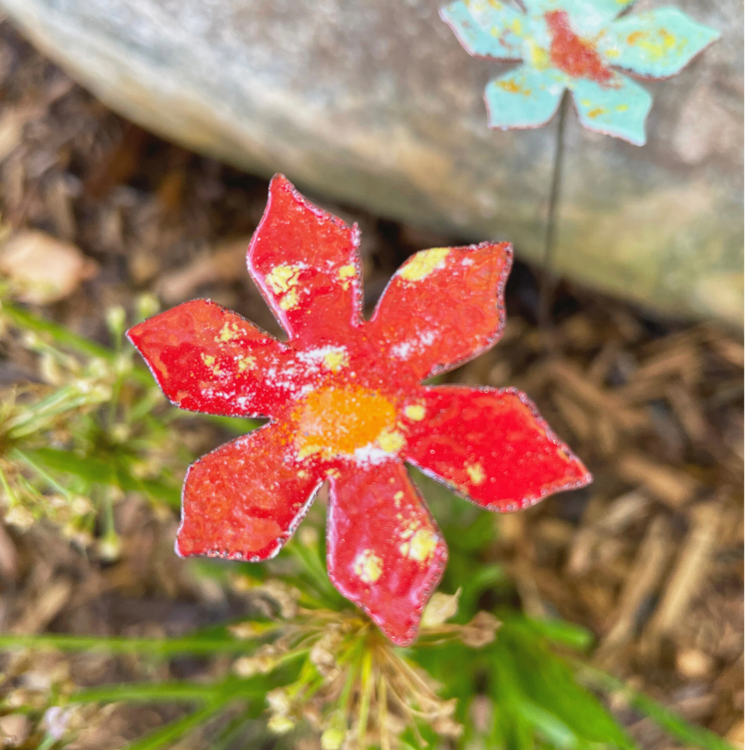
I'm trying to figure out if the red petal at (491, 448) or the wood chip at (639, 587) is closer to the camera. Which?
The closer one is the red petal.
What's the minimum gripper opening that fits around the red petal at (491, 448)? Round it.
My estimate is 2 centimeters.
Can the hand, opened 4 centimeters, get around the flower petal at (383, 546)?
Yep.
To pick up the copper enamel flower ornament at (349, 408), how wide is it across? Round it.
Somewhere near 7 centimeters.
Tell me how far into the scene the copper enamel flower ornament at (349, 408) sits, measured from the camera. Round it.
16 centimeters.
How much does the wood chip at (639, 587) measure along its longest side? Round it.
Maybe 4 centimeters.
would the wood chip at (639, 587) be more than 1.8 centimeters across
Nope.
